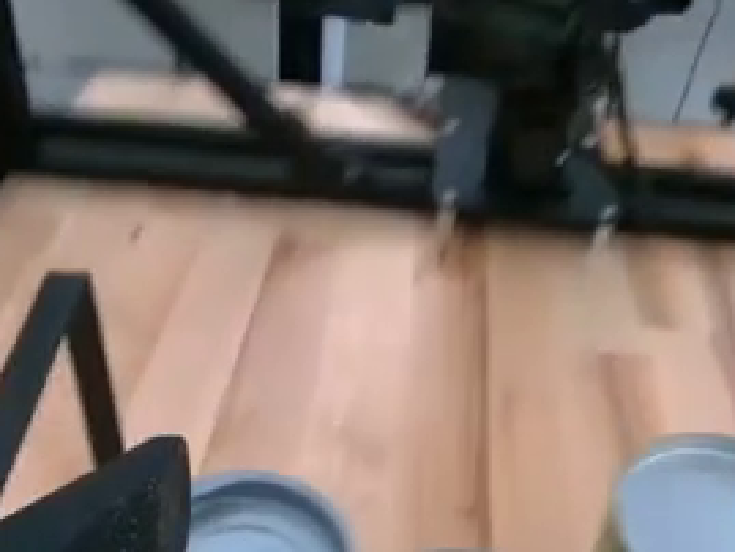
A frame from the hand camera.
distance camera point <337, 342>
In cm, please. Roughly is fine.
50 centimeters
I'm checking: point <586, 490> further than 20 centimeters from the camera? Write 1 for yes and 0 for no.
1
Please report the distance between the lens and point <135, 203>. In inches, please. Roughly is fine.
24 inches
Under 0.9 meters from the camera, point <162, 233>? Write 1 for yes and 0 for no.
1
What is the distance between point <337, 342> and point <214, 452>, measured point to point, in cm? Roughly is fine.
10 centimeters
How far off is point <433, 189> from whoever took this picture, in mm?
599 millimeters
